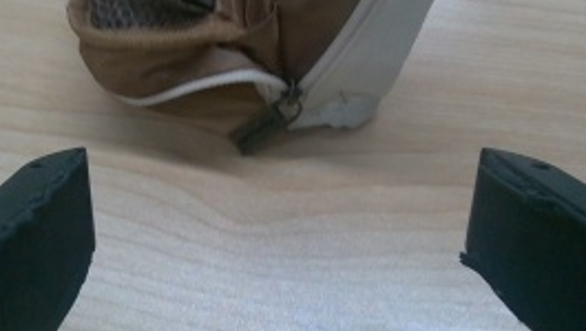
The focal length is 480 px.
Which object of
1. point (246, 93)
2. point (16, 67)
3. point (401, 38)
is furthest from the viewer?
point (16, 67)

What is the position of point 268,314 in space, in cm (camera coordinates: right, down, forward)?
(-0.8, 4.4, 14.3)

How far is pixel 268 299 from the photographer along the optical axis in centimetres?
14.6

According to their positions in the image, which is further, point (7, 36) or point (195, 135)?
point (7, 36)

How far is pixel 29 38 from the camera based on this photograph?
207mm

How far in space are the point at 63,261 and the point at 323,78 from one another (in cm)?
9.9

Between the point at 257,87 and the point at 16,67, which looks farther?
the point at 16,67

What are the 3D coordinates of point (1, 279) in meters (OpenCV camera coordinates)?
(-0.039, 0.015, 0.061)

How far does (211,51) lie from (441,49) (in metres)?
0.11

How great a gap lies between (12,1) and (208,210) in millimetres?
162

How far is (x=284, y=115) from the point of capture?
6.50 inches

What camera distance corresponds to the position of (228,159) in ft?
0.57

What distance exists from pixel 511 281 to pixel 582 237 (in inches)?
0.75

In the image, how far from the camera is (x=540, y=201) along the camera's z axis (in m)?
0.08

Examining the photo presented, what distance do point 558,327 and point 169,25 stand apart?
12.1 cm

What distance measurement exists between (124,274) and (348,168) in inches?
3.25

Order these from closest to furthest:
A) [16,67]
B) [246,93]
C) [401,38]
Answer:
[401,38] < [246,93] < [16,67]

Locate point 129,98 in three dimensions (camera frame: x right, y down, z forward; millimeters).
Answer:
(-57, -24, 162)

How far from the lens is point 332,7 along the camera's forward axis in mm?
137

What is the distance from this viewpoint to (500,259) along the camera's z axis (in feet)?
0.30

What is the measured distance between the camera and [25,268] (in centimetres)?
6.7

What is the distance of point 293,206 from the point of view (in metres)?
0.16
